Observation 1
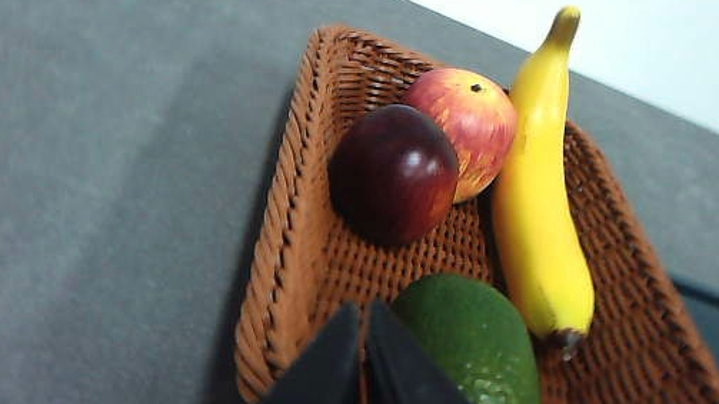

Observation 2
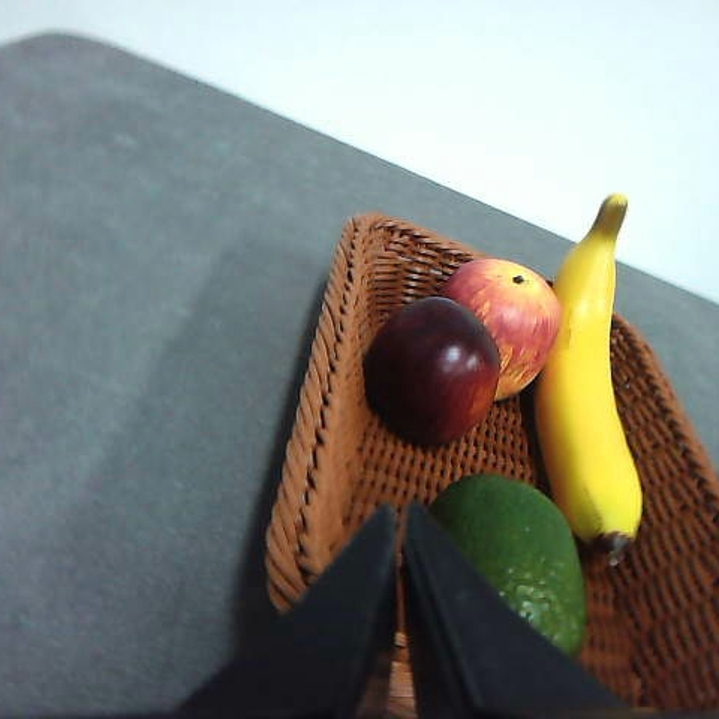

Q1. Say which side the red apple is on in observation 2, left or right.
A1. right

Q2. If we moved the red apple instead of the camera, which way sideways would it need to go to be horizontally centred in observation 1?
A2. left

